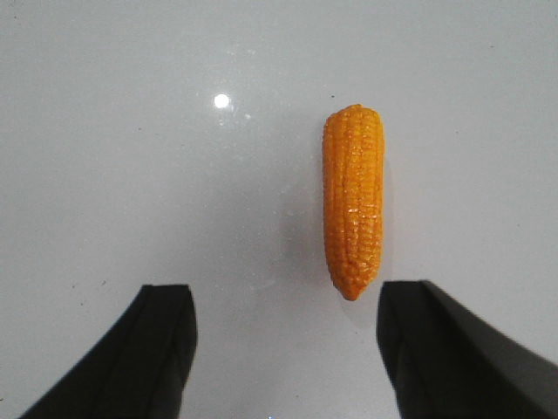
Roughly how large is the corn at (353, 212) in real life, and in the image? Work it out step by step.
True size ≈ 13.5 cm
Opposite edges: (353, 105), (353, 299)
Size in the image = 299 - 105 = 194 px
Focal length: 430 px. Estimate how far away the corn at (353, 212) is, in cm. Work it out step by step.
Depth = focal length * true size / size in the image = 430 * 13.5 / 194 = 29.9 cm
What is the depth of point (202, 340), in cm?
30.5
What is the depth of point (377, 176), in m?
0.291
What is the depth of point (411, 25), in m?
0.368
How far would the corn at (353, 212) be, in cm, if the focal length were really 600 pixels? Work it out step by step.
Depth = focal length * true size / size in the image = 600 * 13.5 / 194 = 41.8 cm
